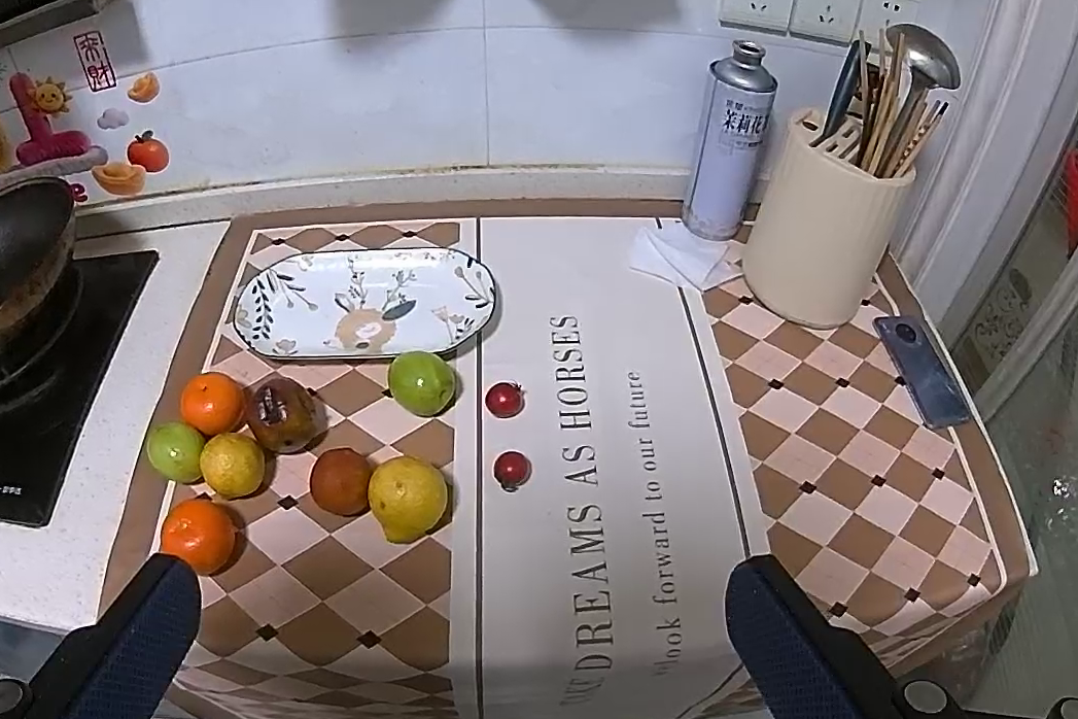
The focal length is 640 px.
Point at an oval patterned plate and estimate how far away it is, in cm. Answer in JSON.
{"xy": [349, 303], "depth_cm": 67.8}
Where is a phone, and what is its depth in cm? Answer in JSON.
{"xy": [927, 377], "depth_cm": 57.0}
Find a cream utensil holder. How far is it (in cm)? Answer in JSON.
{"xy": [824, 228], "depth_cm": 54.7}
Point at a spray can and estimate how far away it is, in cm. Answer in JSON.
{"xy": [743, 89], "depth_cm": 57.6}
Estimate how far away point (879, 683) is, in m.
0.067
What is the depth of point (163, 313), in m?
0.699
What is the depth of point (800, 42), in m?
0.593
